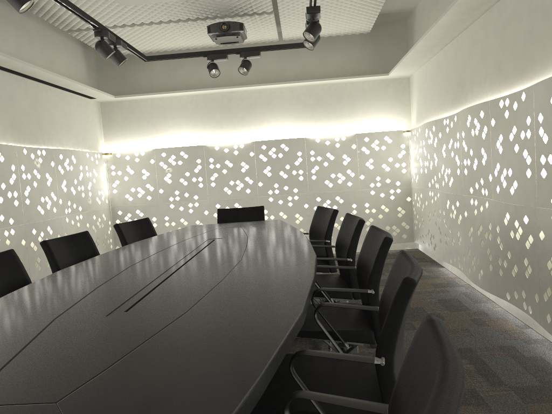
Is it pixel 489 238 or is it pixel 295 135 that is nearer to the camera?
pixel 489 238

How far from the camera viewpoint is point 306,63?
5625mm

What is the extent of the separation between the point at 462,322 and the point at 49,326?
99.6 inches

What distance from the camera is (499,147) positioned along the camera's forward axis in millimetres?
3007

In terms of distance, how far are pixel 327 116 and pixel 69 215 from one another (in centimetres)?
304

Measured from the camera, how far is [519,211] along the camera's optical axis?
2748 mm

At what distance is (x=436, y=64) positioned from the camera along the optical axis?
4472mm

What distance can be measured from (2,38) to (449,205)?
3983mm

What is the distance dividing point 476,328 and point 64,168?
390 centimetres

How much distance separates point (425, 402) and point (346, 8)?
169 inches

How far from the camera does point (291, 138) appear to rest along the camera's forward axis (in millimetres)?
5546

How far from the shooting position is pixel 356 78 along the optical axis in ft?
17.8

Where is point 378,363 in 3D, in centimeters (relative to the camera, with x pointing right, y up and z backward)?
(26, -40, -123)

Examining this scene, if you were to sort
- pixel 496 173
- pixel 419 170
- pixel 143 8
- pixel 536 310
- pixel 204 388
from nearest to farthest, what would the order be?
pixel 204 388 → pixel 536 310 → pixel 496 173 → pixel 143 8 → pixel 419 170

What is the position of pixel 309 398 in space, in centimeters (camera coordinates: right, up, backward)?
(7, -41, -103)

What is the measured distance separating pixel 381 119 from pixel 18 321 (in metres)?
4.84

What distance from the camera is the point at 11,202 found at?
12.6 ft

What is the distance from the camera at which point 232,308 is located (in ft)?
4.67

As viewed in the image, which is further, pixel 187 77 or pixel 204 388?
pixel 187 77

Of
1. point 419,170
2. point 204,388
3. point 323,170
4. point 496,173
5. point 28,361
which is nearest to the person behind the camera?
point 204,388

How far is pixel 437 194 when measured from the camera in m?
4.52

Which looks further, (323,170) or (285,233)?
(323,170)

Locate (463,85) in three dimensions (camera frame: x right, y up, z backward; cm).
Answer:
(148, 96, -378)
